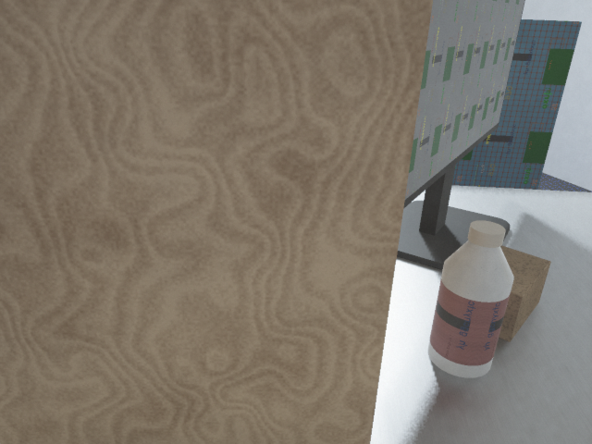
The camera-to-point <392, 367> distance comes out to 46.7cm.
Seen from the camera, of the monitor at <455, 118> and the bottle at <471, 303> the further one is the monitor.
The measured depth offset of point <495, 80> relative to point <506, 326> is 26.5cm.
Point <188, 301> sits 31.8cm from the camera.
